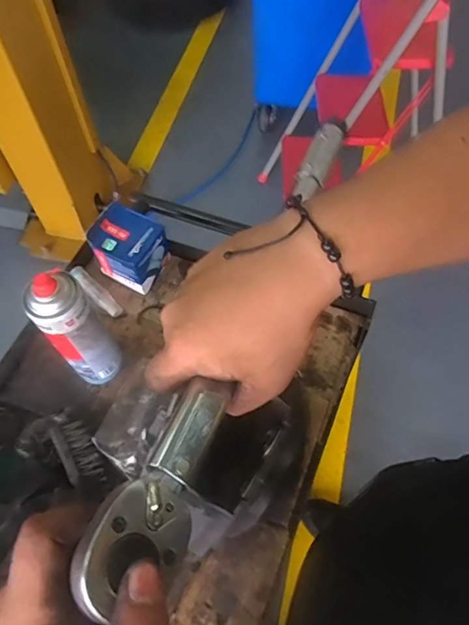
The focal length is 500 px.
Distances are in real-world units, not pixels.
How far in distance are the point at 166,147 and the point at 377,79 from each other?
1199 mm

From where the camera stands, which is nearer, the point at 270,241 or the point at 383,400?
the point at 270,241

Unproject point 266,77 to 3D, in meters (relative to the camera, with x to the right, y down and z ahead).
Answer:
(0.127, -0.943, 1.988)

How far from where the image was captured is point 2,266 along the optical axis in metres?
1.983

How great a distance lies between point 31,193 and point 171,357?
1674 mm

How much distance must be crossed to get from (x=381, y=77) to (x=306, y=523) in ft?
3.802

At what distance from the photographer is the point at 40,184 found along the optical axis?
5.491 feet

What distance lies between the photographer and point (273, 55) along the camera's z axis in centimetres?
191.3

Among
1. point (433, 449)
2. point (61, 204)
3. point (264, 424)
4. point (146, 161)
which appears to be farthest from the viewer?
point (146, 161)

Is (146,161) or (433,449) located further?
(146,161)

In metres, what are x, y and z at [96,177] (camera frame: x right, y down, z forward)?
(-0.518, -0.508, 1.863)

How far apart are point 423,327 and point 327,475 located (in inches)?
19.99

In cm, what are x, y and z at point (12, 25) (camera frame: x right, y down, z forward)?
(-64.1, -82.9, 143.1)

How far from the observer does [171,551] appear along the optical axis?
231mm

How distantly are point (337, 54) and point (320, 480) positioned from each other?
1277 mm

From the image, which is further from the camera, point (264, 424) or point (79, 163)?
point (79, 163)

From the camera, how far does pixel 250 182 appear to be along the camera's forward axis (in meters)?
2.193

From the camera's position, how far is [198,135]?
233.5cm

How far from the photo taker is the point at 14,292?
197.8 centimetres

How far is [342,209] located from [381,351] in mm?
1295

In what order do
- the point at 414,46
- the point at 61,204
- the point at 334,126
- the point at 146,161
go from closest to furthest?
the point at 334,126, the point at 414,46, the point at 61,204, the point at 146,161

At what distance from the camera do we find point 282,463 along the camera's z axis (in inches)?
23.39

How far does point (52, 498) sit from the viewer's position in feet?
2.002
